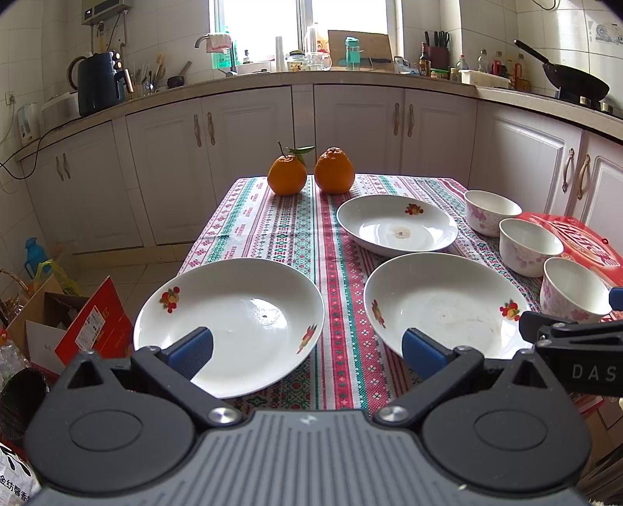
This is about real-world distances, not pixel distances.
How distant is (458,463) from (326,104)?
3.957 feet

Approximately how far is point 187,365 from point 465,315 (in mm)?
273

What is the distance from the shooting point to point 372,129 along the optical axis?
3.632ft

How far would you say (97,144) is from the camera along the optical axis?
101.7 cm

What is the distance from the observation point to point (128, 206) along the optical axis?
1.22 meters

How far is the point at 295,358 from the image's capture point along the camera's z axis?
227 mm

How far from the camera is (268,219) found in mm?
485

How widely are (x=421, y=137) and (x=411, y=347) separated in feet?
4.08

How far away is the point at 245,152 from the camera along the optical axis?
113.8 cm

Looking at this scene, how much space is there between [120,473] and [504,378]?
0.10 m

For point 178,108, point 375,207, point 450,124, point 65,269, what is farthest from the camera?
point 65,269

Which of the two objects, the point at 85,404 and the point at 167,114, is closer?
the point at 85,404

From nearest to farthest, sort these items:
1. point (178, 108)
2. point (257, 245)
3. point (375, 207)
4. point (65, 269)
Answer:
point (257, 245) → point (375, 207) → point (178, 108) → point (65, 269)

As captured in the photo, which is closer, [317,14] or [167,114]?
[167,114]

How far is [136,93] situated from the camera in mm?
1089

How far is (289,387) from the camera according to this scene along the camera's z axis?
0.730 ft

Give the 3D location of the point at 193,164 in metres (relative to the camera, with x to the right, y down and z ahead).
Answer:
(-0.499, -0.422, 1.145)

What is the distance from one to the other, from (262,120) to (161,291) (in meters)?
0.99

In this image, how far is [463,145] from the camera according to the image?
1.14m

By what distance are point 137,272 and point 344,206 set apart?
1316 mm

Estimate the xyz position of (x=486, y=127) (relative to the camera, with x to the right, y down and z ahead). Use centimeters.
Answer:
(78.5, -59.3, 100.4)

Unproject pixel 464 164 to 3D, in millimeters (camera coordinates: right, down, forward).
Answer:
(744, -463, 1190)

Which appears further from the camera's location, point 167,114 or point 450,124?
point 450,124
